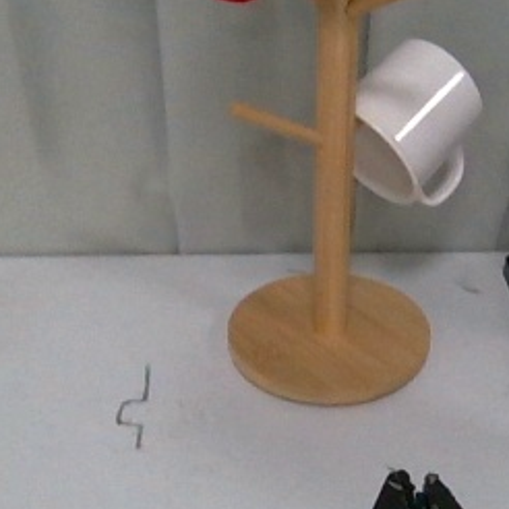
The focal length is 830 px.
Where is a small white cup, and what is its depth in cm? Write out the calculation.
Pixel: (416, 102)
Opposite edges: (391, 199), (434, 46)
Span in the image = √((434 − 391)² + (199 − 46)²) = 159 px
Actual span ≈ 8.8 cm
Depth = focal length × actual span / span in the image = 830 × 8.8 / 159 = 45.9 cm
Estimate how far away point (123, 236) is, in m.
0.581
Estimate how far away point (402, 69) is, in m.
0.449
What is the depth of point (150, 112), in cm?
51.6
